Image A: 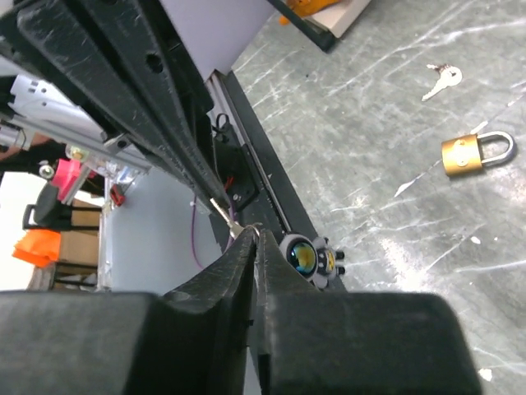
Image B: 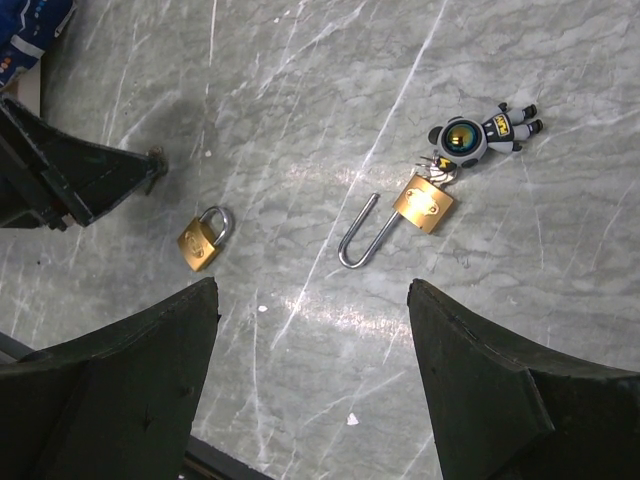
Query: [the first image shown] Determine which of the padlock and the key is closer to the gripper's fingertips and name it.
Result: The padlock.
